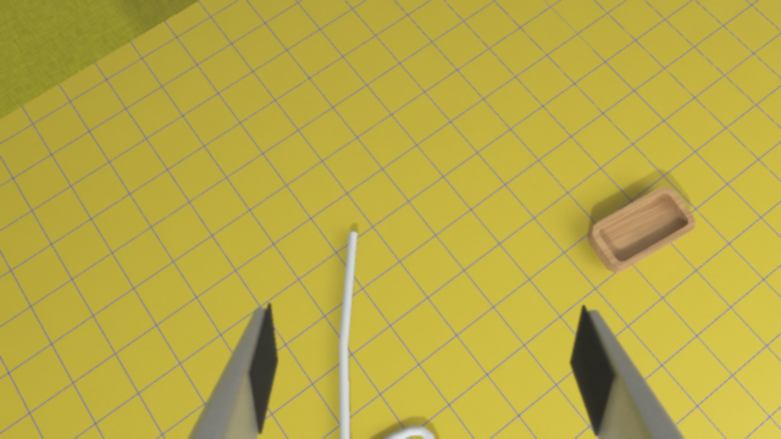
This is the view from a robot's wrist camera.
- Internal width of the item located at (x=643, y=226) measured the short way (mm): 28 mm
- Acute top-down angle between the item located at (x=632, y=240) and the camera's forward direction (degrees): 65 deg
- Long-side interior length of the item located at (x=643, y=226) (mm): 60 mm
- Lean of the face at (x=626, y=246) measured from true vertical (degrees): 90 deg
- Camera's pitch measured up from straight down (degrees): 18 deg
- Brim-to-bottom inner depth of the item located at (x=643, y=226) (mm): 8 mm
